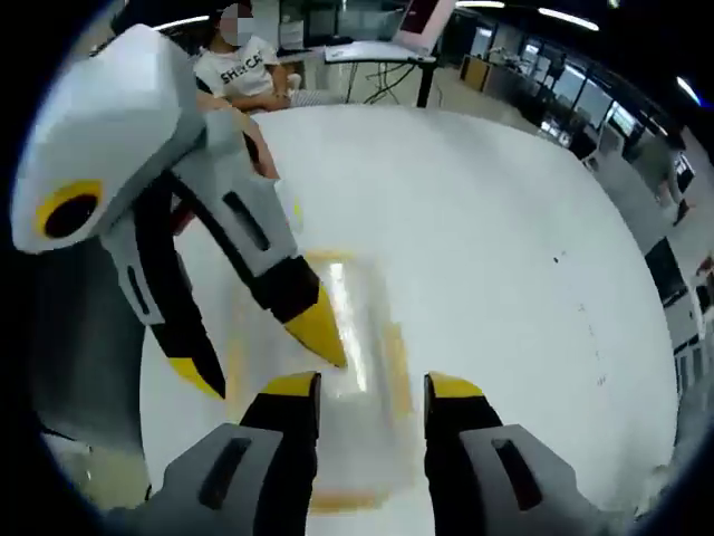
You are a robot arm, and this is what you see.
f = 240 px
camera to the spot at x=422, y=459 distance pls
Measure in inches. It's roughly 6.2 in from the lens.
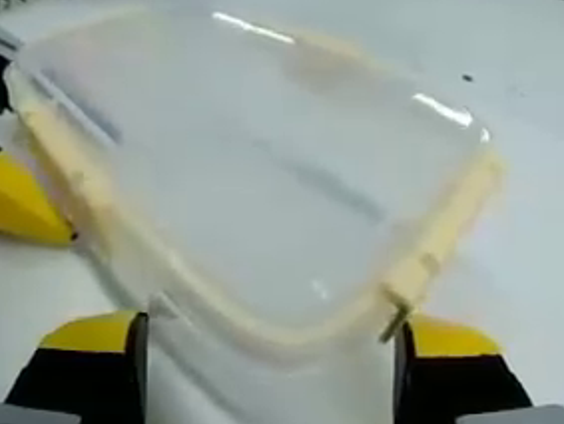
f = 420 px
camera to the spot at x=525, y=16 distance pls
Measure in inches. It's roughly 18.7 in from the lens.
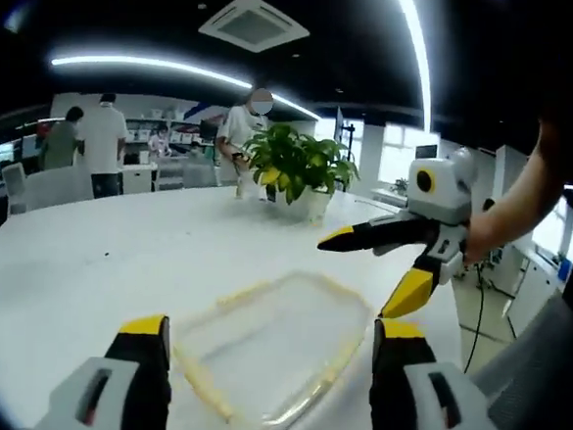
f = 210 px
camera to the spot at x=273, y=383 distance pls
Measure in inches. It's roughly 5.9 in from the lens.
